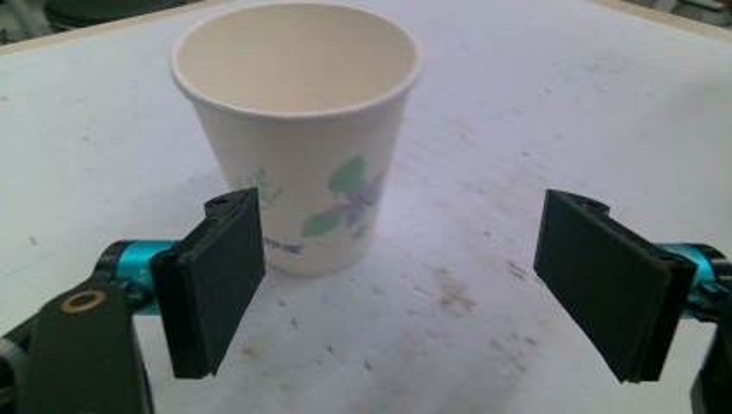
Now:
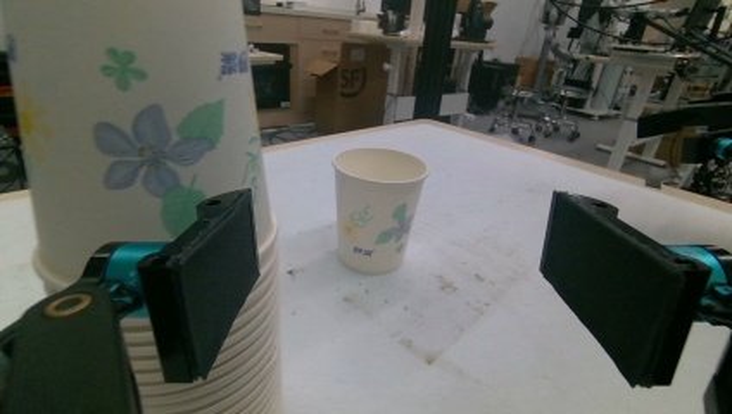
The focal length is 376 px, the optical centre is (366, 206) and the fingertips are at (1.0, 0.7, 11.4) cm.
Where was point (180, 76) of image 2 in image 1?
out of view
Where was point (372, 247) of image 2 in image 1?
[297, 241]
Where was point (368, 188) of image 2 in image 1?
[263, 132]
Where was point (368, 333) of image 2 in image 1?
out of view
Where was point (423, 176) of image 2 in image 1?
[406, 84]
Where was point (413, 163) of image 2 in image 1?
[382, 39]
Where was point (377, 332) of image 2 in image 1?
out of view
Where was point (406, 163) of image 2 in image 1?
[364, 42]
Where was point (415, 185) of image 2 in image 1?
[384, 110]
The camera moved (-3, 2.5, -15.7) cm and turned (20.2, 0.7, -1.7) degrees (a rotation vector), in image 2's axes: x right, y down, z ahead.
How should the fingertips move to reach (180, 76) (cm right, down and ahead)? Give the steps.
Match in image 1: out of view, so can't triangulate
Estimated depth: about 8.7 cm
Right of the camera = (x - centre x) * depth / focal length = (180 - 366) * 8.7 / 376 = -4.3 cm
Down from the camera = (y - centre y) * depth / focal length = (76 - 206) * 8.7 / 376 = -3.0 cm
From the fingertips = (right, down, depth) - fingertips = (-4.3, -3.0, 8.7) - (1.0, 0.7, 11.4) = (-5.3, -3.7, -2.7) cm
Between the fingers? no
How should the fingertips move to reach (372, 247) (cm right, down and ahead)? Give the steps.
Match in image 1: (297, 241)
Lens distortion: small
Corrected for the turn = (297, 241) rotated by (-20.2, -0.7, 1.7) degrees = (282, 383)
Parallax in y = 383 - 247 = 136 px
Pixels from centre = 383 - 206 = 177 px
Depth = (focal length * move down - pixels from centre * move ahead) / parallax = (376 * 2.5 - 177 * (-15.7)) / 136 = (940 - (-2778.9)) / 136 = 3718.9 / 136 = 27.3 cm
Right of the camera = (x - centre x) * depth / focal length = (372 - 366) * 27.3 / 376 = 0.4 cm
Down from the camera = (y - centre y) * depth / focal length = (247 - 206) * 27.3 / 376 = 3.0 cm
From the fingertips = (right, down, depth) - fingertips = (0.4, 3.0, 27.3) - (1.0, 0.7, 11.4) = (-0.6, 2.3, 15.9) cm
Between the fingers? no
